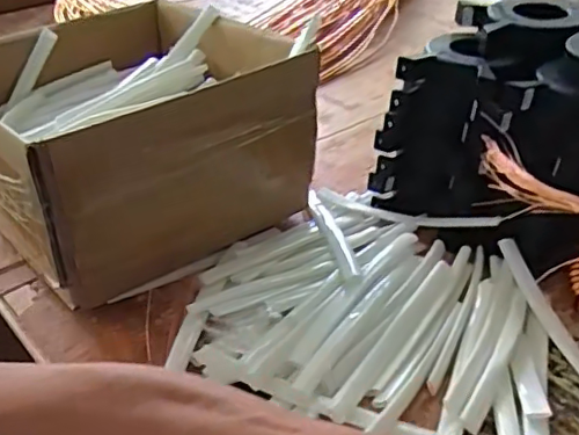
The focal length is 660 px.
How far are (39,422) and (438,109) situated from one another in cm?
56.8

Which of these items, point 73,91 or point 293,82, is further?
point 73,91

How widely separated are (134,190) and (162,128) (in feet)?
0.196

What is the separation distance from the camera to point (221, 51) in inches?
31.69

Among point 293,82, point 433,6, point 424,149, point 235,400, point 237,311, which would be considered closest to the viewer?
point 235,400

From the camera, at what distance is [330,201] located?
76.6cm

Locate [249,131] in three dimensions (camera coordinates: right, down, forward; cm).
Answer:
(-4.1, -8.2, 65.5)

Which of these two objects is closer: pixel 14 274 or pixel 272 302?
pixel 272 302

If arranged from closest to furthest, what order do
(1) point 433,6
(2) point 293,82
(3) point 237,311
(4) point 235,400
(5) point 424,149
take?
(4) point 235,400
(3) point 237,311
(2) point 293,82
(5) point 424,149
(1) point 433,6

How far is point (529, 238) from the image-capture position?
70.2cm

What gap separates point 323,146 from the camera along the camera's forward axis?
940 mm

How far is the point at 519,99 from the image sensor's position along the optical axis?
67.3 cm

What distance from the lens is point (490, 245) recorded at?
706mm

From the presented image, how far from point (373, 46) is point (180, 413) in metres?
1.079

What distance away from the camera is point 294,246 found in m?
0.713

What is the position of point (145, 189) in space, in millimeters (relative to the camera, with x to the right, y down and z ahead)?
(-130, -25, 583)

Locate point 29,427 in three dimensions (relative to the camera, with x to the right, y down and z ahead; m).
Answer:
(-0.112, 0.090, 0.263)

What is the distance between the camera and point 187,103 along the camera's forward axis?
1.944 feet

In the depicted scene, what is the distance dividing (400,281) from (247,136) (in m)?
0.204

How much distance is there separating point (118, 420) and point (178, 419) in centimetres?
2.6

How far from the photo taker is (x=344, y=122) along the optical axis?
1030 mm

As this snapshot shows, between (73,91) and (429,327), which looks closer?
(429,327)

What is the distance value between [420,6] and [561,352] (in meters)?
1.088
